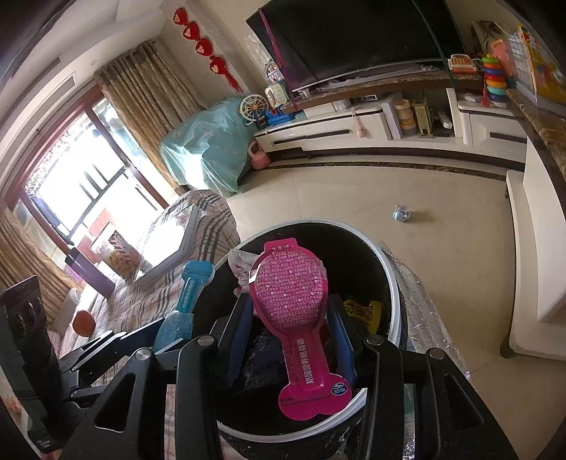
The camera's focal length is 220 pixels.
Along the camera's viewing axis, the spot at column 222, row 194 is 1820 millimeters out.
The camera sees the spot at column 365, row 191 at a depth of 1023 millimeters.
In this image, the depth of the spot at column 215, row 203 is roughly 667 millimeters.
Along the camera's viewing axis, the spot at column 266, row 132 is 1597 millimeters out.
